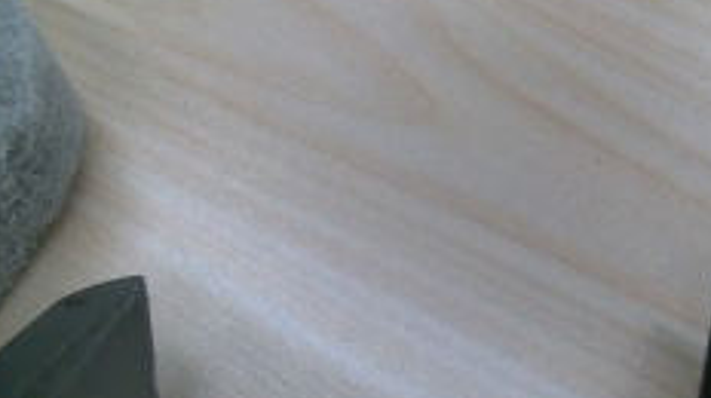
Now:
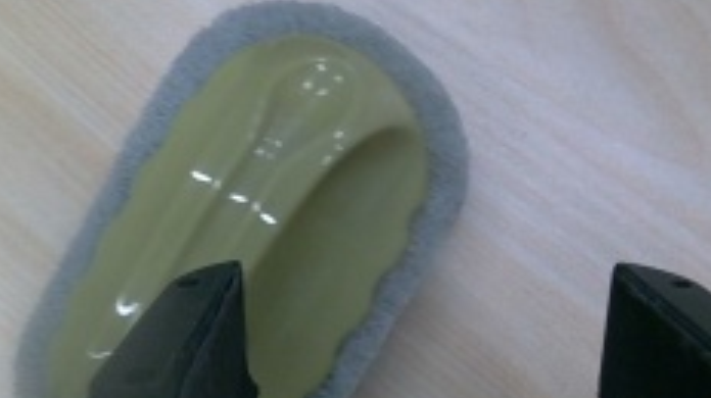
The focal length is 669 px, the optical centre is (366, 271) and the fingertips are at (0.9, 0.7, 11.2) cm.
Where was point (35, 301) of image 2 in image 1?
out of view
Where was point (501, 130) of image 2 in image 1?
[150, 104]
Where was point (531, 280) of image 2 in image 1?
[191, 295]
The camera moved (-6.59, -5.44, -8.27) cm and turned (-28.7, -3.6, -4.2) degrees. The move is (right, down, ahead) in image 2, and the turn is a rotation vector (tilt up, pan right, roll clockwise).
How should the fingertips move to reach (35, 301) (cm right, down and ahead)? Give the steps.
Same point in image 1: out of view, so can't triangulate
Estimated depth ≈ 19.1 cm
Right of the camera = (x - centre x) · depth / focal length = (35 - 366) · 19.1 / 669 = -9.5 cm
Down from the camera = (y - centre y) · depth / focal length = (301 - 271) · 19.1 / 669 = 0.9 cm
From the fingertips = (right, down, depth) - fingertips = (-9.5, 0.9, 19.1) - (0.9, 0.7, 11.2) = (-10.4, 0.2, 7.9) cm
Between the fingers? no
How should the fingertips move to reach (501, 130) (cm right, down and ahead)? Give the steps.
Same point in image 1: (150, 104)
Lens distortion: small
With the camera's turn undone = (150, 104) rotated by (28.7, 3.6, 4.2) degrees = (166, -358)
Parallax in y = -358 - 130 = -488 px
Pixels from centre = -358 - 271 = -629 px
Depth = (focal length · move down - pixels from centre · move ahead) / parallax = (669 · (-5.44) - (-629) · (-8.27)) / (-488) = (-3639.36 - 5201.83) / (-488) = -8841.19 / (-488) = 18.1 cm
Right of the camera = (x - centre x) · depth / focal length = (501 - 366) · 18.1 / 669 = 3.7 cm
Down from the camera = (y - centre y) · depth / focal length = (130 - 271) · 18.1 / 669 = -3.8 cm
From the fingertips = (right, down, depth) - fingertips = (3.7, -3.8, 18.1) - (0.9, 0.7, 11.2) = (2.8, -4.5, 6.9) cm
Between the fingers? no
